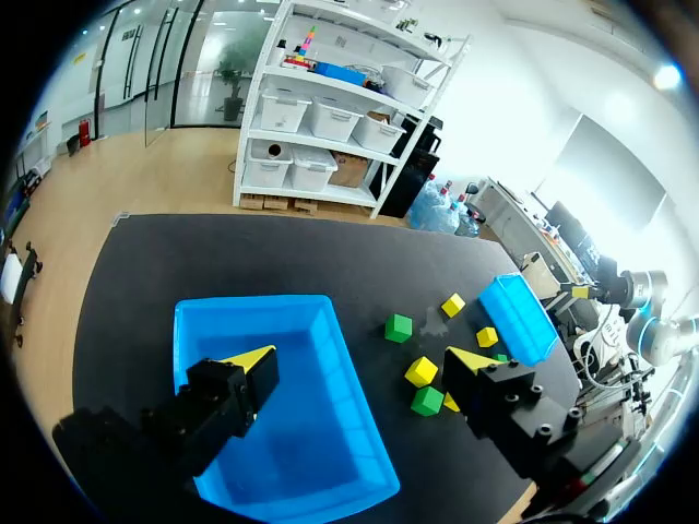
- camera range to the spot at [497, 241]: 9.0 ft
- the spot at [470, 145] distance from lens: 6.9 ft
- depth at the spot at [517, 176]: 8.5 ft
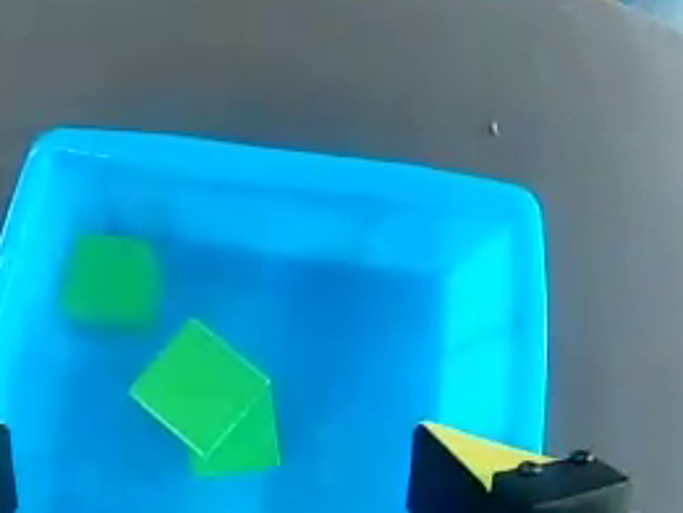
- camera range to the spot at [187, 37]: 0.9 ft
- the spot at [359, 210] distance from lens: 0.6 ft
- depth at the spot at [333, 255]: 0.7 ft
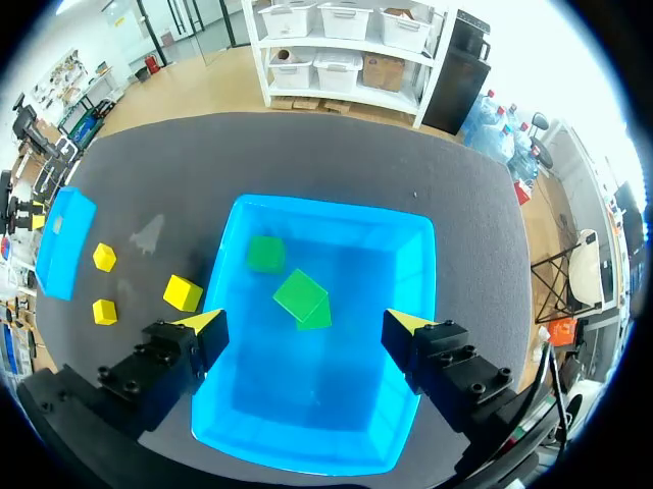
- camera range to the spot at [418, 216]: 0.5 ft
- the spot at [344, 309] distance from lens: 0.7 ft
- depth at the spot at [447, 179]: 0.8 ft
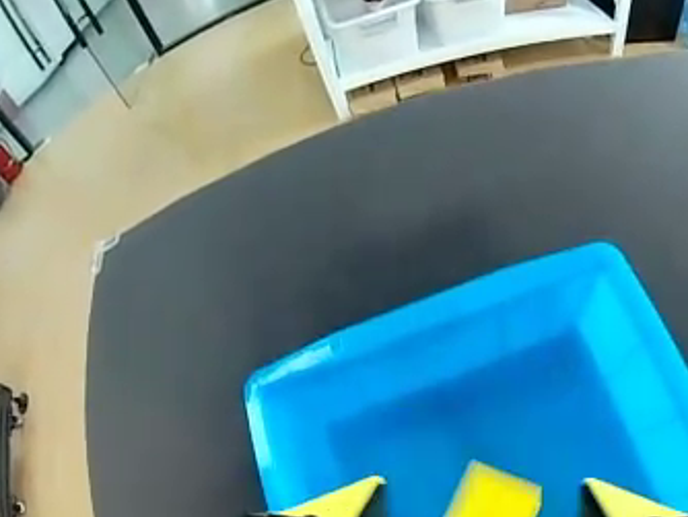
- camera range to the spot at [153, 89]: 7.9 ft
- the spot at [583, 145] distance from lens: 0.9 ft
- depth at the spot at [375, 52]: 4.5 ft
